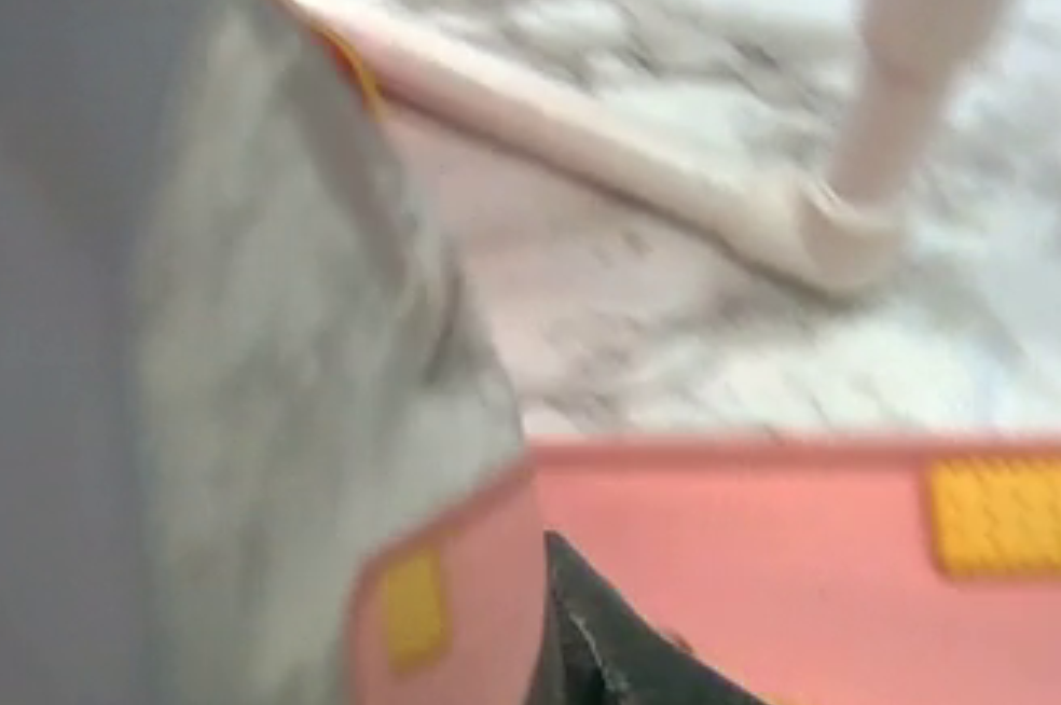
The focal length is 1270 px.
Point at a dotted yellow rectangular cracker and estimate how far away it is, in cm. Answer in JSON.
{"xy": [1017, 519], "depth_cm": 35.5}
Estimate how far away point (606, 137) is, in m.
0.419
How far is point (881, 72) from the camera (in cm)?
31.6
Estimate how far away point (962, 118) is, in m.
0.432
